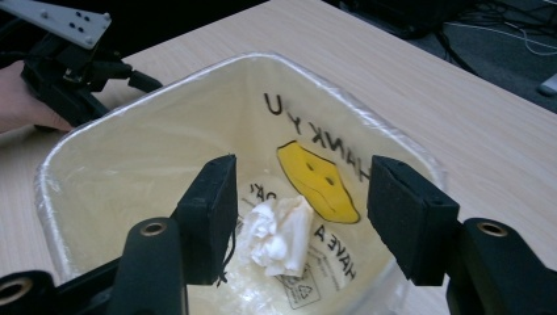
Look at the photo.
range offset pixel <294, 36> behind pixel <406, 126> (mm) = 129
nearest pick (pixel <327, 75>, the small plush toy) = Small plush toy not visible.
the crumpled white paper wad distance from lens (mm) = 230
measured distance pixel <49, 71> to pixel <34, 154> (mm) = 117
